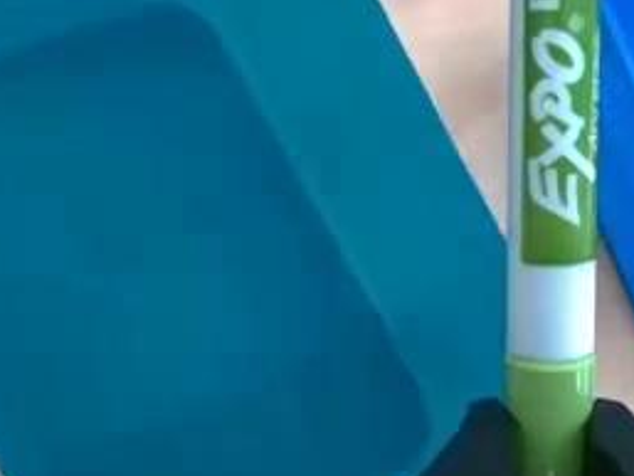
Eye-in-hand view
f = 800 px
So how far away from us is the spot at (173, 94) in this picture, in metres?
About 0.252 metres.
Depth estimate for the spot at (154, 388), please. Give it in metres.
About 0.233 metres.
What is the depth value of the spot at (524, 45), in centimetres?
About 9.1 centimetres.
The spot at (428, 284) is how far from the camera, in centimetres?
About 24.7 centimetres.
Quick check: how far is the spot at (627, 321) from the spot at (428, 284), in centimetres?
About 12.5 centimetres.
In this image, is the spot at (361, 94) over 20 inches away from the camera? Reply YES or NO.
NO.
